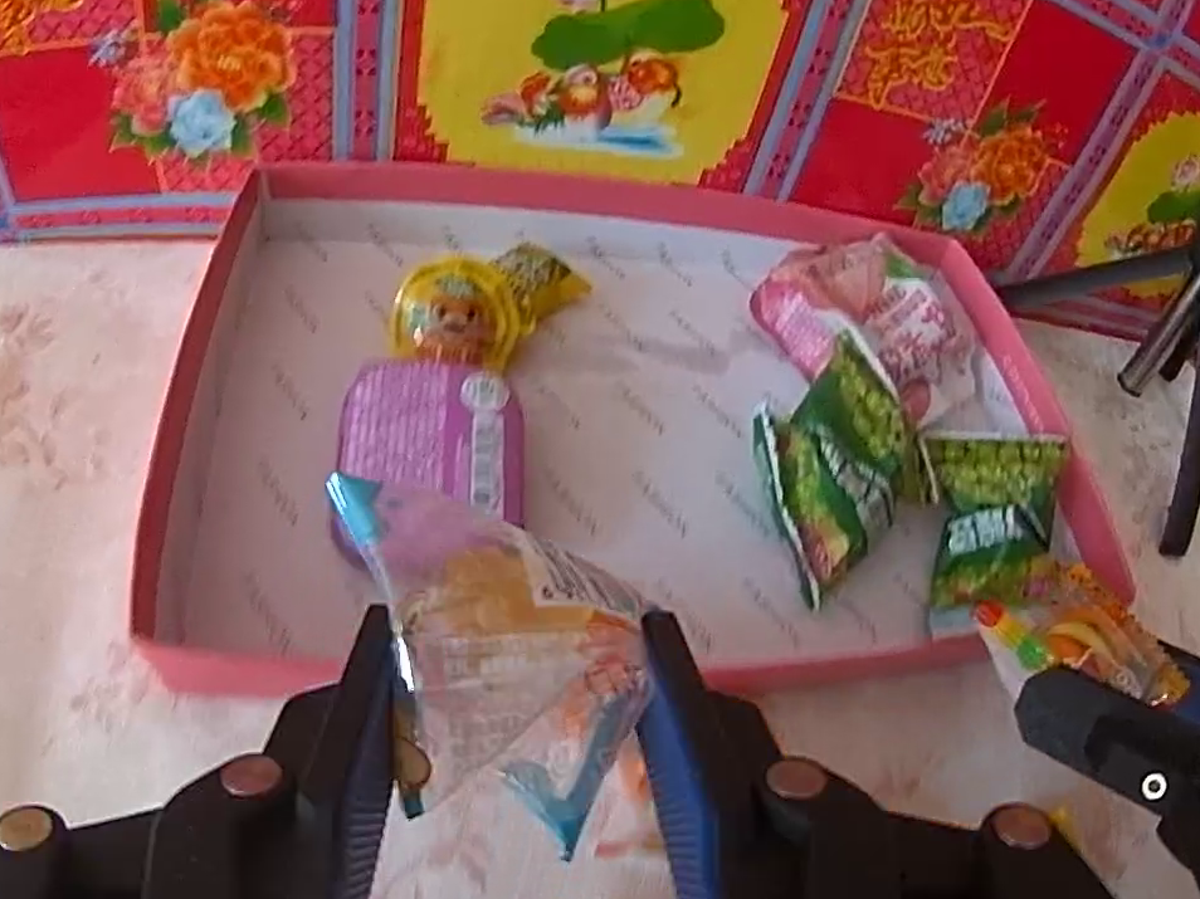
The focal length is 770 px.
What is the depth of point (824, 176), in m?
0.262
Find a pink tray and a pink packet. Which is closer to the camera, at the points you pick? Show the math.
Pink tray: pixel (640, 387), depth ≈ 24.2 cm
Pink packet: pixel (444, 428), depth ≈ 19.6 cm
Compare the depths: 19.6 < 24.2
Answer: pink packet
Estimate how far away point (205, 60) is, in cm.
21.1
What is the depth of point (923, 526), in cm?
22.3
